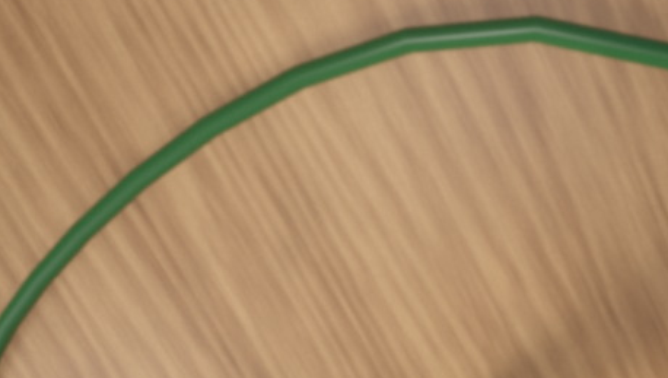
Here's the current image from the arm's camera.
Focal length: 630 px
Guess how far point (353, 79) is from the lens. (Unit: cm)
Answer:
It's about 12.2 cm away.
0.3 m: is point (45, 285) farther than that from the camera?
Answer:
no
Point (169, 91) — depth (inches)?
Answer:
5.2 in.
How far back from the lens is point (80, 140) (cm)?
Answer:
Looks like 14.0 cm.
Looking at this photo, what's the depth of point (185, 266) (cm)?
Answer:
It's about 14.2 cm away.
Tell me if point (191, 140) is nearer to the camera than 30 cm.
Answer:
yes
